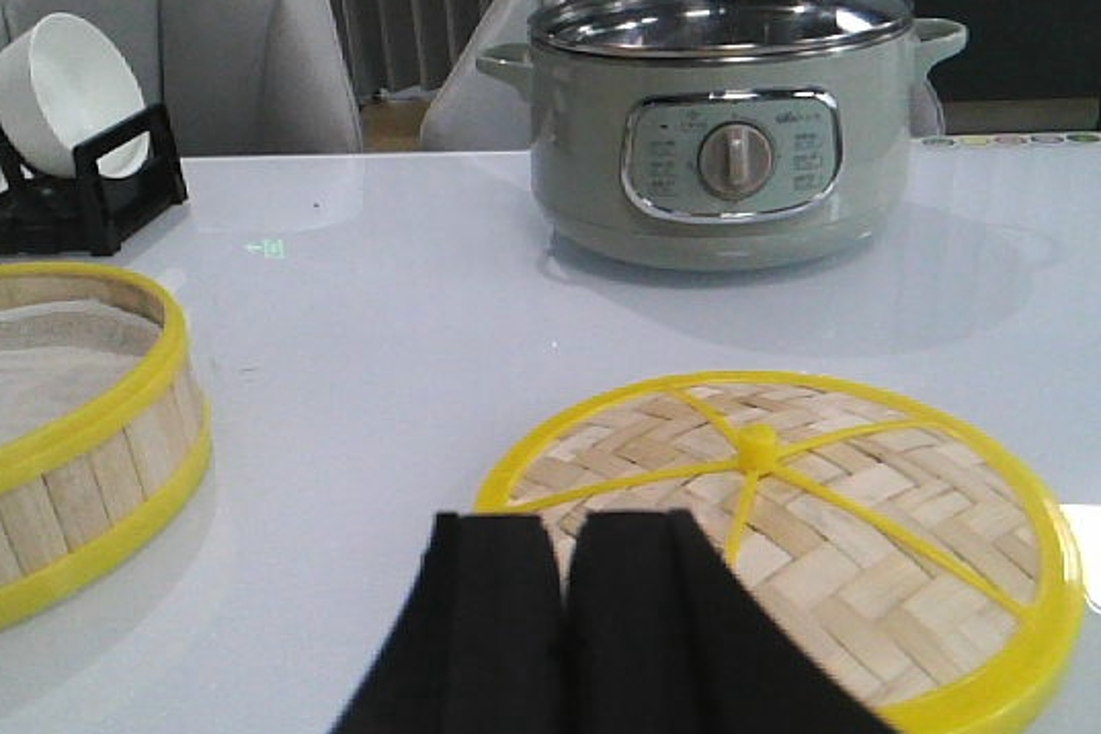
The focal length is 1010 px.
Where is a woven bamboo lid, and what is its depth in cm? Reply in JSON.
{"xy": [890, 534], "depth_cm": 34.5}
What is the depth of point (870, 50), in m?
0.561
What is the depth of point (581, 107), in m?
0.586
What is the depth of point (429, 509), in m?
0.427
